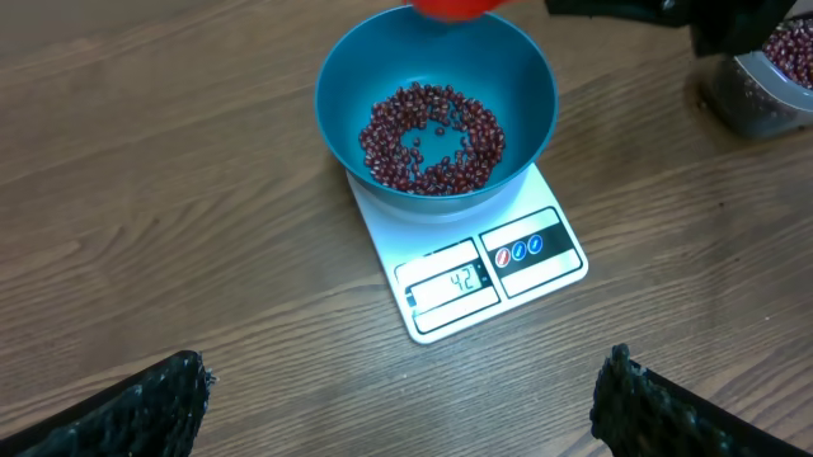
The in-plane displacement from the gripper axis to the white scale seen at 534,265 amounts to 9.9 centimeters to the right and 9.6 centimeters down.
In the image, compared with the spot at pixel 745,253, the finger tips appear lower.
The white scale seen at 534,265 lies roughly 25.0 centimeters from the fingertips.
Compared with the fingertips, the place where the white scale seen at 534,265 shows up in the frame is higher.
